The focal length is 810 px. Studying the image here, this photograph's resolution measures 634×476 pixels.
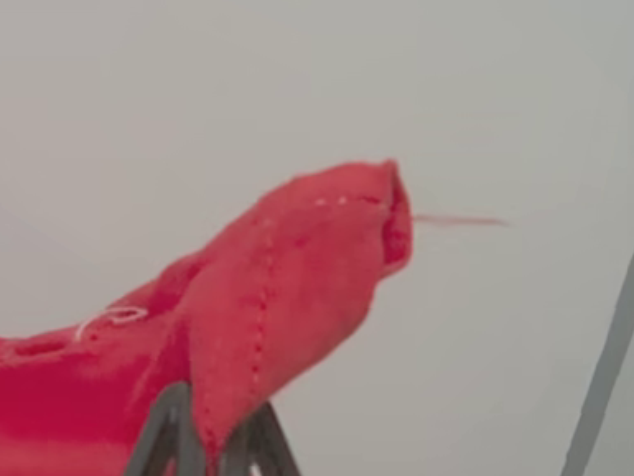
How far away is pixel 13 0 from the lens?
0.34 m

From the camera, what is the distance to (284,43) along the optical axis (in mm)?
384

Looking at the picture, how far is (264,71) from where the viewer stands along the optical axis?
382 mm

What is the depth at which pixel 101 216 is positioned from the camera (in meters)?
0.37

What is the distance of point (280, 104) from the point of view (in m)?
0.39
